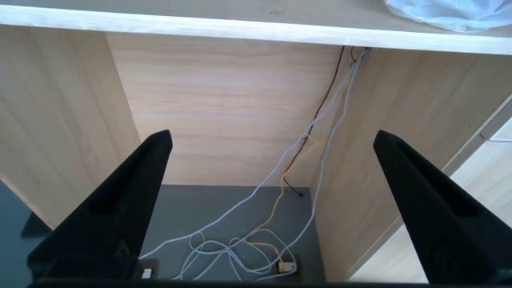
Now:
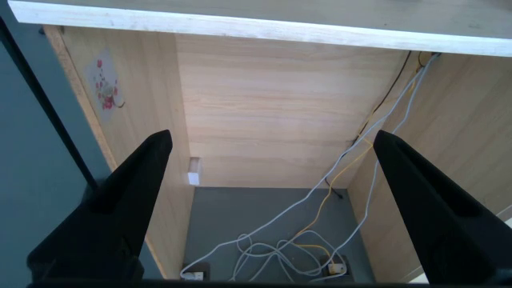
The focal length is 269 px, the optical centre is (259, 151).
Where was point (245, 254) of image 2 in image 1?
[195, 252]
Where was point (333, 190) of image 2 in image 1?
[291, 188]
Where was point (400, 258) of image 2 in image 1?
[342, 257]
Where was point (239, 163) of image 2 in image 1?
[194, 160]
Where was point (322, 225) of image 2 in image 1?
[278, 223]
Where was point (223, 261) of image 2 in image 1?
[173, 256]
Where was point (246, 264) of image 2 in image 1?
[195, 261]
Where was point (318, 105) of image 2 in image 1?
[261, 101]
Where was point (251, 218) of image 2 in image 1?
[207, 215]
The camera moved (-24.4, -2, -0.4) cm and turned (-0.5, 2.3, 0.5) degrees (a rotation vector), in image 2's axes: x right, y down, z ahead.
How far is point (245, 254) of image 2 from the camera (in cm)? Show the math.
In image 1: (195, 252)
Lens distortion: small
With the camera's turn undone = (195, 252) rotated by (0.5, -2.3, -0.5) degrees = (185, 251)
Parallax in x = 185 − 245 = -60 px
Pixels from centre = 185 − 259 = -74 px
Depth = (focal length × move right − pixels from centre × move ahead) ÷ parallax = (269 × (-24.4) − (-74) × (-0.4)) ÷ (-60) = (-6563.6 − 29.6) ÷ (-60) = -6593.2 ÷ (-60) = 109.9 cm
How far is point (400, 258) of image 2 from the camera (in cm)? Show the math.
In image 1: (342, 257)
Lens distortion: small
With the camera's turn undone = (342, 257) rotated by (0.5, -2.3, -0.5) degrees = (331, 252)
Parallax in x = 331 − 400 = -69 px
Pixels from centre = 331 − 259 = 72 px
Depth = (focal length × move right − pixels from centre × move ahead) ÷ parallax = (269 × (-24.4) − 72 × (-0.4)) ÷ (-69) = (-6563.6 − (-28.8)) ÷ (-69) = -6534.8 ÷ (-69) = 94.7 cm
